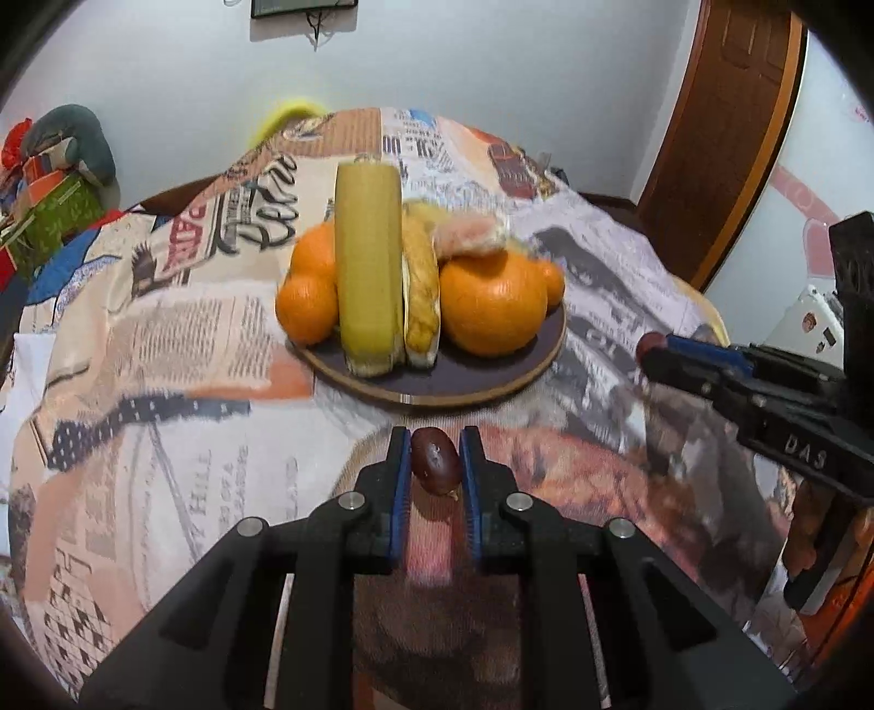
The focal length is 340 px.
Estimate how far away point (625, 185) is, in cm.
187.0
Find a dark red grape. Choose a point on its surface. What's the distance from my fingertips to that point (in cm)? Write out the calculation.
Where the fingertips would meet: at (438, 440), depth ≈ 13.1 cm
Dark red grape: at (436, 460), depth ≈ 11.8 cm
Forward = object depth - fingertip depth = 11.8 - 13.1 = -1.3 cm
Right of the fingertips ≈ -0.1 cm
Down from the fingertips ≈ 0.5 cm
Total distance = sqrt(forward^2 + right^2 + down^2) = sqrt((-1.3)^2 + (-0.1)^2 + 0.5^2) = 1.4 cm
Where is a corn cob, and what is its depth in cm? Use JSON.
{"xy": [421, 289], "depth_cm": 17.1}
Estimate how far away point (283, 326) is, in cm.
16.8
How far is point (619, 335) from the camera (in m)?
0.229
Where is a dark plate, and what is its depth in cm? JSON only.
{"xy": [492, 377], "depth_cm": 18.7}
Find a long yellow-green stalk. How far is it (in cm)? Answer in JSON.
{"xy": [369, 267], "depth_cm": 15.9}
